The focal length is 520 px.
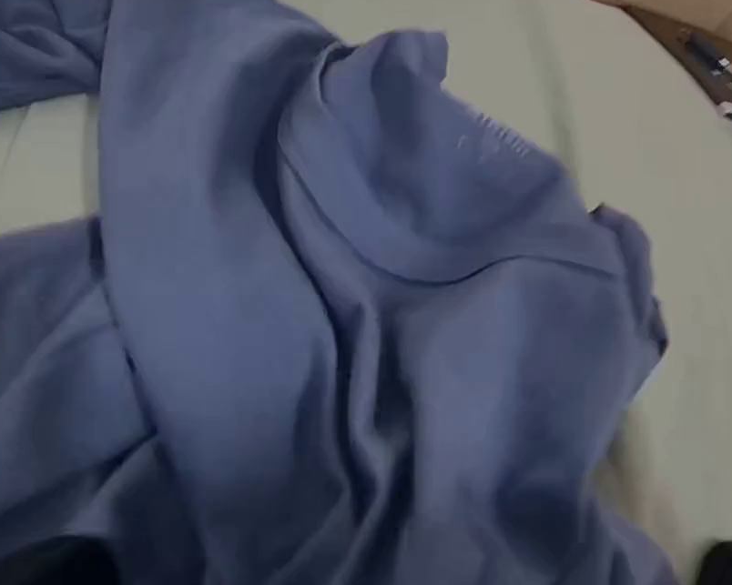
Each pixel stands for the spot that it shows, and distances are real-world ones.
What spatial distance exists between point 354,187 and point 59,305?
9.0 cm

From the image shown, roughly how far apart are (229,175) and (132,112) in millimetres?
37

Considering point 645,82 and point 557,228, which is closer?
point 557,228

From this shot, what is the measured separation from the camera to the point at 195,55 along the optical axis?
0.514 ft

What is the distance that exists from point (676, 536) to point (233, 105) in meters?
0.209

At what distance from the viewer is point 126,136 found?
13.1 cm

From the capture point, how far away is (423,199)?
14.5 cm

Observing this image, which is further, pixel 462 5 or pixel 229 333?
pixel 462 5

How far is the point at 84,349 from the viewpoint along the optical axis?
4.78 inches

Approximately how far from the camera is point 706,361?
0.196 meters

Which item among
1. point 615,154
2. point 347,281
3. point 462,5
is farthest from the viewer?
point 462,5

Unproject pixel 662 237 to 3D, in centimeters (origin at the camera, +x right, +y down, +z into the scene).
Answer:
(14.8, -2.9, 23.1)

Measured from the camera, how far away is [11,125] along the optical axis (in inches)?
6.68

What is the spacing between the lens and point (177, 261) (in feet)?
0.418

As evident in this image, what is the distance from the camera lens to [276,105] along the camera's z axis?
0.143 meters

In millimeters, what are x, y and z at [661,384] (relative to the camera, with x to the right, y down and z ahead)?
(118, 37, 183)

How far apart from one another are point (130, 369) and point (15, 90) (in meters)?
0.140

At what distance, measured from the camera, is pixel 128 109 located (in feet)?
0.450

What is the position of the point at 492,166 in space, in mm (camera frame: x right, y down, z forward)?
(36, -37, 145)

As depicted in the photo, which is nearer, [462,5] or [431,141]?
[431,141]

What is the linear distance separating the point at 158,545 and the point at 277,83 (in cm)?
13.1

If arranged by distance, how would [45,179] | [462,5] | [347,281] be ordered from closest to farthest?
1. [347,281]
2. [45,179]
3. [462,5]

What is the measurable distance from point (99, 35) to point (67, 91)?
0.086 feet
